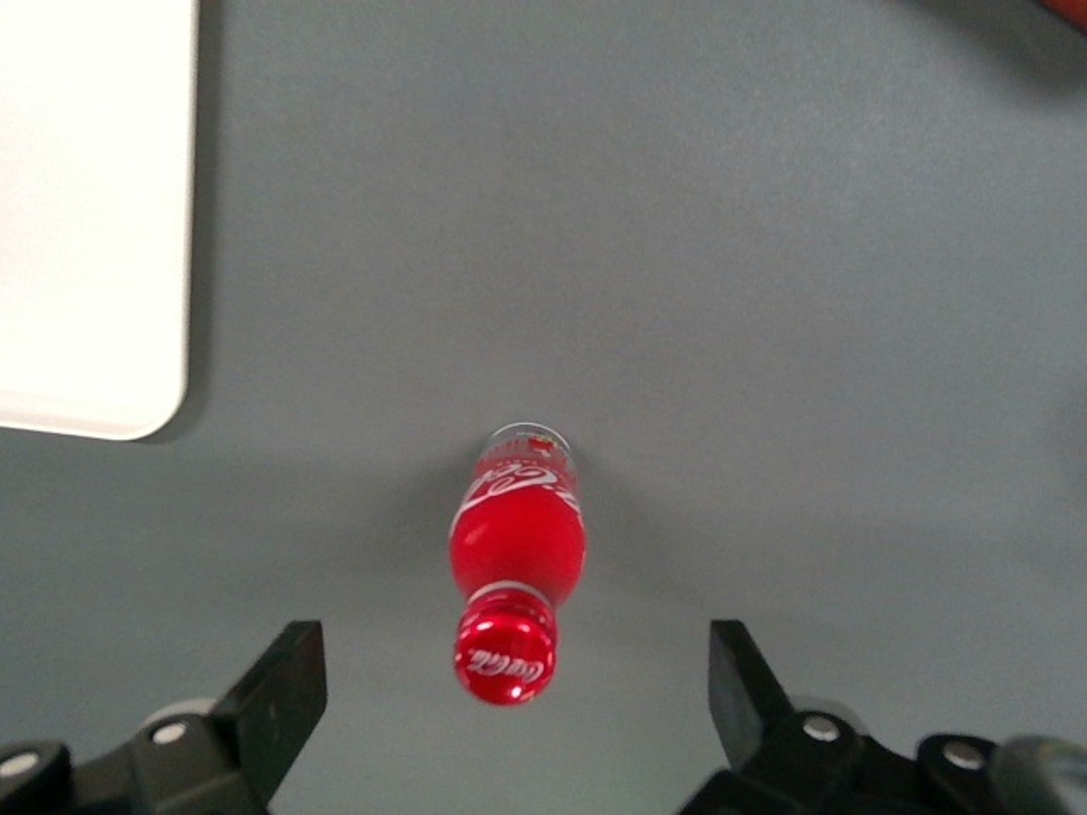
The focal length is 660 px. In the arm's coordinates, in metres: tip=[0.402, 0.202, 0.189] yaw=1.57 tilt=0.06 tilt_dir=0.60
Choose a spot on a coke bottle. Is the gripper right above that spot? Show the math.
Coke bottle: at (515, 574)
Going straight down, the gripper lands at: (517, 530)
Gap right in the image ≈ -0.001 m
Gap up in the image ≈ -0.010 m
Image right, in the arm's axes = (cos(yaw), sin(yaw)) = (cos(1.57), sin(1.57)) = (0.001, 1.000)
Image up, in the arm's axes = (-sin(yaw), cos(yaw)) = (-1.000, 0.001)
Move = gap right × image right + gap up × image up = -0.001 × (0.001, 1.000) + (-0.010) × (-1.000, 0.001) = (0.010, -0.001) m
Goal = tip + move = (0.402, 0.202) + (0.010, -0.001) = (0.412, 0.201) m
Distance to move = √(0.010² + (-0.001)²) = 0.010 m
Lined up (within 0.02 m)? 0.010 < 0.02, so yes
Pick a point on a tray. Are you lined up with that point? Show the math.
Tray: at (85, 221)
Going straight down, the gripper lands at: (517, 530)
Gap right in the image ≈ -0.215 m
Gap up in the image ≈ 0.121 m
Image right, in the arm's axes = (cos(yaw), sin(yaw)) = (cos(1.57), sin(1.57)) = (0.001, 1.000)
Image up, in the arm's axes = (-sin(yaw), cos(yaw)) = (-1.000, 0.001)
Move = gap right × image right + gap up × image up = -0.215 × (0.001, 1.000) + 0.121 × (-1.000, 0.001) = (-0.121, -0.215) m
Goal = tip + move = (0.402, 0.202) + (-0.121, -0.215) = (0.281, -0.013) m
Distance to move = √((-0.121)² + (-0.215)²) = 0.247 m
Lined up (within 0.02 m)? 0.247 ≥ 0.02, so no
